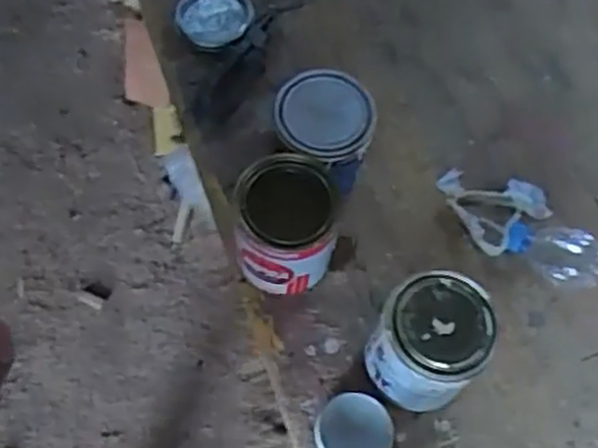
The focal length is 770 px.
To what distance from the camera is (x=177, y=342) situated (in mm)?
1653

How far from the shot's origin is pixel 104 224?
1751 millimetres

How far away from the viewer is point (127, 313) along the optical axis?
1687 mm

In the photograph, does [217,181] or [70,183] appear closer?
[217,181]

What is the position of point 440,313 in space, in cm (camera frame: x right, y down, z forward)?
(13.2, 8.4, 72.0)

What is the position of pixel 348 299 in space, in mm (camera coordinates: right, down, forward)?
(55, 84, 856)

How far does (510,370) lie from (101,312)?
3.549 ft

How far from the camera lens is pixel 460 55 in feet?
3.20

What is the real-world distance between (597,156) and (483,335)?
0.36m

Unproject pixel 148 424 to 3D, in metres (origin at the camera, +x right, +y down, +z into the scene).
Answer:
(-0.316, 0.420, 1.598)

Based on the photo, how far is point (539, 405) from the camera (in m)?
0.82

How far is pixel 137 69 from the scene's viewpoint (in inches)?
73.10

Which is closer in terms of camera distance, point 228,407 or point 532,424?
point 532,424

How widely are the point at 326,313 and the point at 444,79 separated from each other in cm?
34.1

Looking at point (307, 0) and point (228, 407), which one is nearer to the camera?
point (307, 0)

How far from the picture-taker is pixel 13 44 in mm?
1931

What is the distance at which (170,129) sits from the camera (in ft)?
5.91

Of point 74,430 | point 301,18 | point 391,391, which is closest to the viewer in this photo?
point 391,391

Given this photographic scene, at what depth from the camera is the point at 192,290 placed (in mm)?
1696

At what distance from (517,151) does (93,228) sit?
1.10 m

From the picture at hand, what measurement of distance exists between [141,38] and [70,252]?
54.2cm

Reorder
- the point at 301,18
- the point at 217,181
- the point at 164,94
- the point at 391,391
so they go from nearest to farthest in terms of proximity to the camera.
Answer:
the point at 391,391
the point at 217,181
the point at 301,18
the point at 164,94

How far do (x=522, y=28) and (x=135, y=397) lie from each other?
1078 mm
